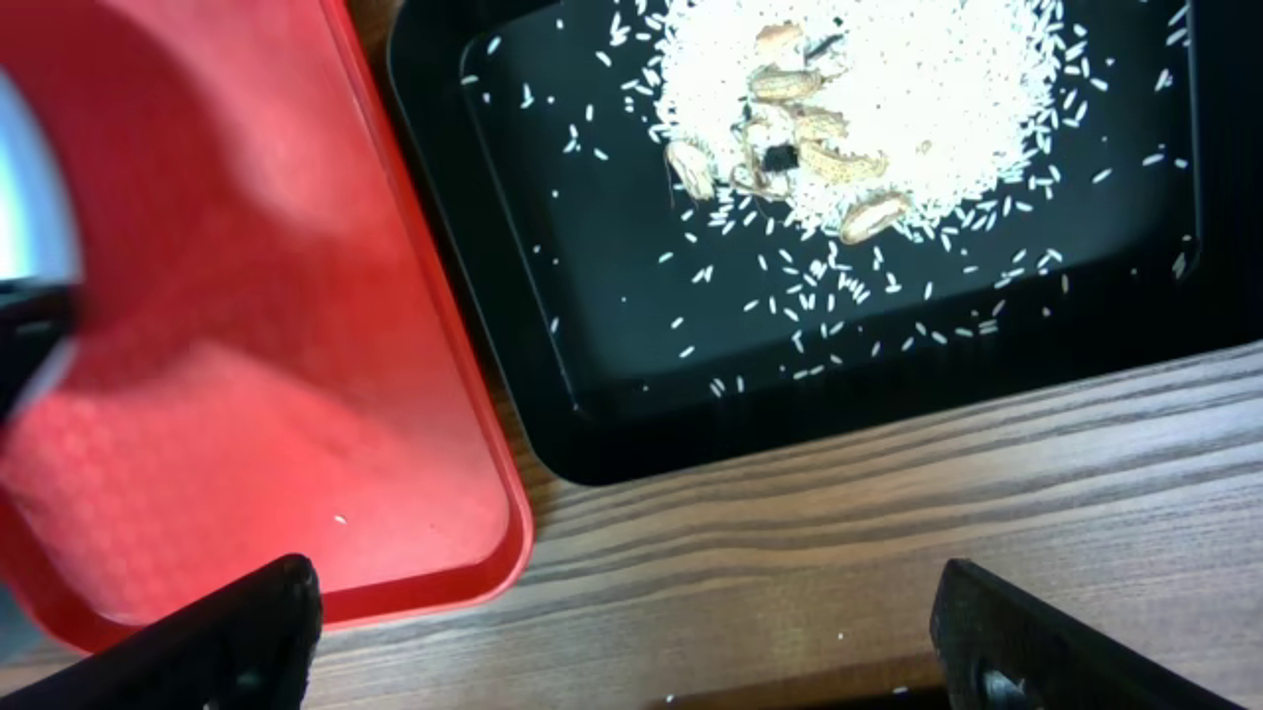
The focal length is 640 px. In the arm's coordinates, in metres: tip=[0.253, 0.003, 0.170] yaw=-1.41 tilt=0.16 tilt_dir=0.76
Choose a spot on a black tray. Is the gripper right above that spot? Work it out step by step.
Black tray: at (555, 255)
Spot straight below the gripper: (666, 312)
Gap right in the picture ≈ -0.045 m
Gap up in the picture ≈ 0.022 m
Picture right, in the arm's axes = (cos(yaw), sin(yaw)) = (cos(-1.41), sin(-1.41)) = (0.160, -0.987)
Picture up, in the arm's axes = (-sin(yaw), cos(yaw)) = (0.987, 0.160)
Move = gap right × picture right + gap up × picture up = -0.045 × (0.160, -0.987) + 0.022 × (0.987, 0.160) = (0.015, 0.048) m
New position = tip + move = (0.253, 0.003) + (0.015, 0.048) = (0.268, 0.051) m
Distance to move = √(0.015² + 0.048²) = 0.050 m
Lined up (within 0.02 m)? 0.050 ≥ 0.02, so no
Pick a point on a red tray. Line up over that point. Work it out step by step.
Red tray: at (265, 425)
Spot straight below the gripper: (666, 312)
Gap right in the picture ≈ -0.189 m
Gap up in the picture ≈ -0.061 m
Picture right, in the arm's axes = (cos(yaw), sin(yaw)) = (cos(-1.41), sin(-1.41)) = (0.160, -0.987)
Picture up, in the arm's axes = (-sin(yaw), cos(yaw)) = (0.987, 0.160)
Move = gap right × picture right + gap up × picture up = -0.189 × (0.160, -0.987) + (-0.061) × (0.987, 0.160) = (-0.090, 0.177) m
New position = tip + move = (0.253, 0.003) + (-0.090, 0.177) = (0.163, 0.180) m
Distance to move = √((-0.090)² + 0.177²) = 0.199 m
Lined up before the move (within 0.02 m)? 0.199 ≥ 0.02, so no
